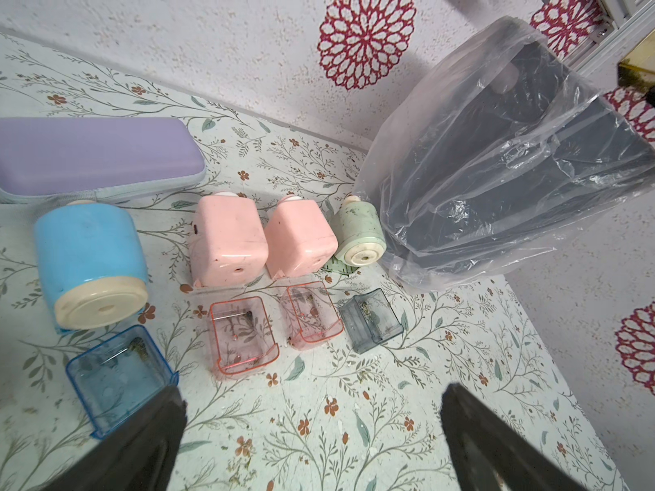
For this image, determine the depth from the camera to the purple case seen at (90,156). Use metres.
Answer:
0.23 m
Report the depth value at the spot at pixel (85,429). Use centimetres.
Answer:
18 cm
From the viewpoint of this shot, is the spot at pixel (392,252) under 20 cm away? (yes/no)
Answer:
no
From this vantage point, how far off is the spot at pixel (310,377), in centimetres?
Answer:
28 cm
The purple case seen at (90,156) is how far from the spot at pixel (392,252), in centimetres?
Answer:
35 cm
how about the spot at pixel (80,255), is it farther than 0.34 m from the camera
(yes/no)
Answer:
no
